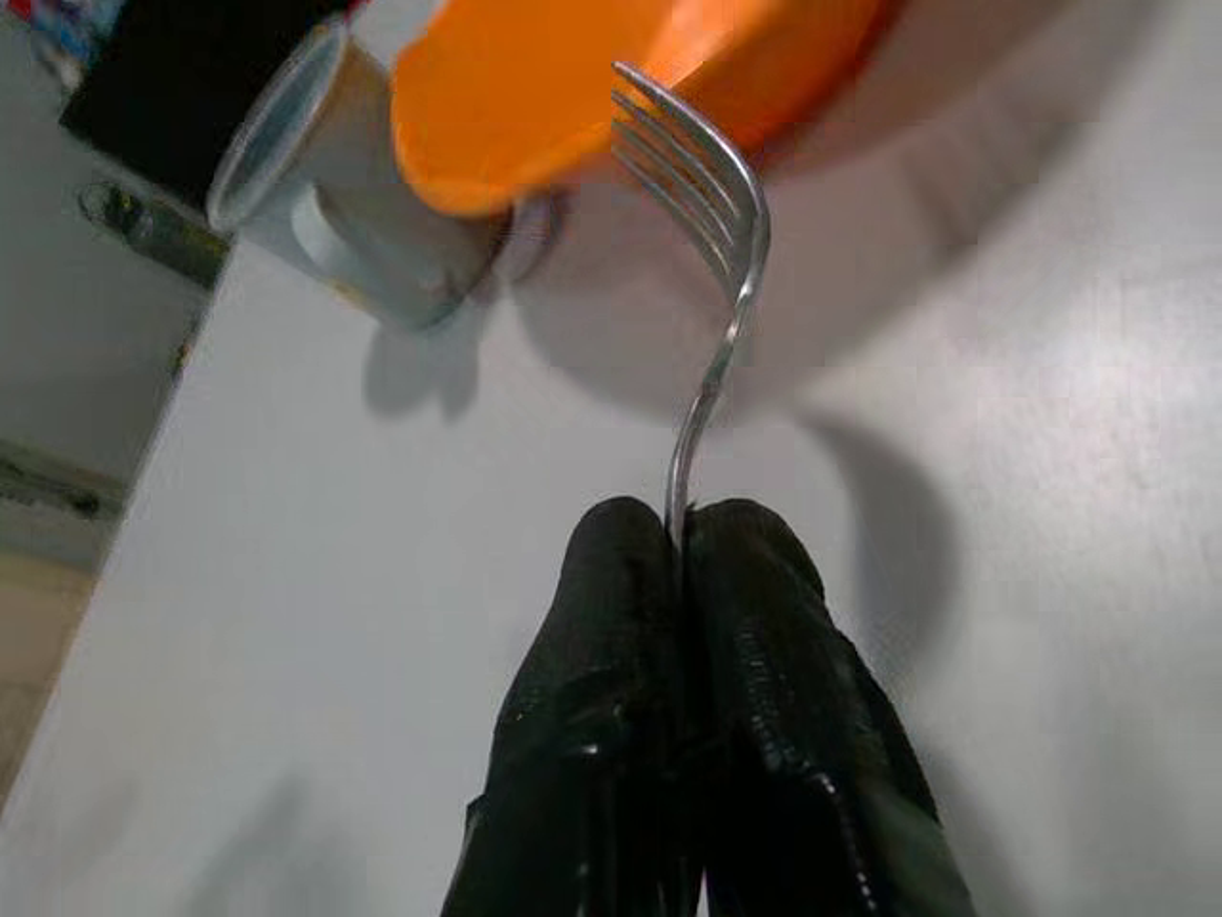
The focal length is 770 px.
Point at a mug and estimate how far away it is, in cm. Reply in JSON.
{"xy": [308, 180], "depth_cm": 23.4}
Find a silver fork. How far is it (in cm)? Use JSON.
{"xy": [669, 144], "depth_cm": 12.5}
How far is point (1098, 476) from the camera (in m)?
0.122
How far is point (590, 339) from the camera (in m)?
0.220
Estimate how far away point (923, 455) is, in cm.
14.1
